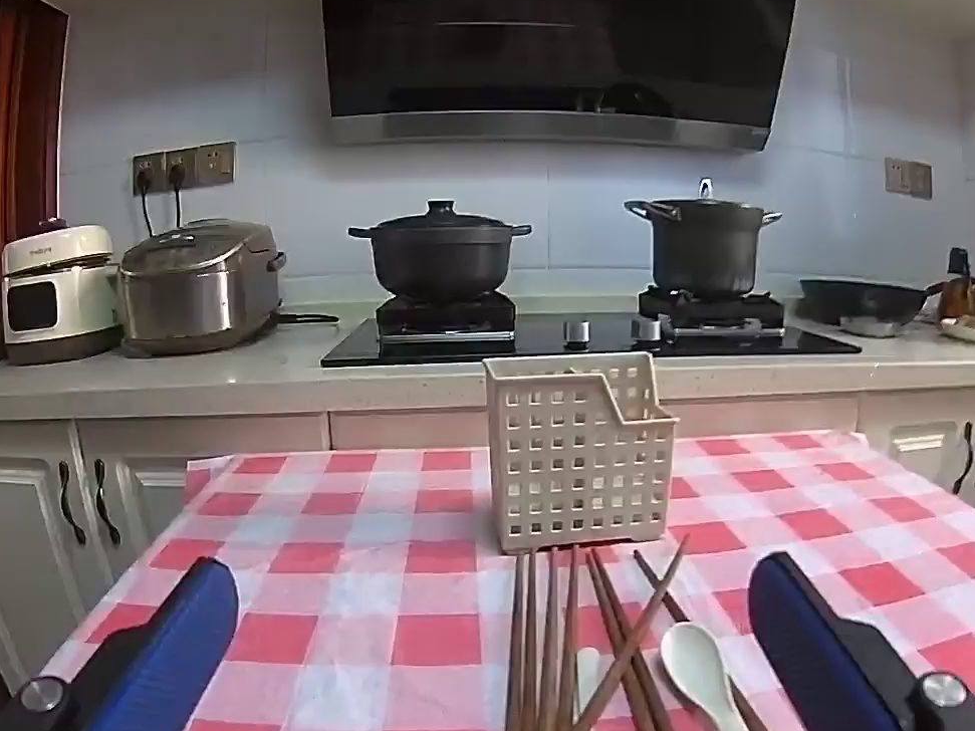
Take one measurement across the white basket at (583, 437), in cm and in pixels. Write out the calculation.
True size ≈ 14.7 cm
Edge pixels: (490, 456), (672, 446)
Size in the image = √((672 − 490)² + (456 − 446)²) = 182 px
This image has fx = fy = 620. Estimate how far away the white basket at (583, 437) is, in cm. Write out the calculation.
Distance = focal length × true size / size in the image = 620 × 14.7 / 182 = 50.1 cm
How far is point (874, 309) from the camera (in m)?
1.107
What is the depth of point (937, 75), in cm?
124.2
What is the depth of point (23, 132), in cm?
107.5
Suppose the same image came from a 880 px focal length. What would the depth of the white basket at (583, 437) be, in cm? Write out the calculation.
Distance = focal length × true size / size in the image = 880 × 14.7 / 182 = 71.1 cm
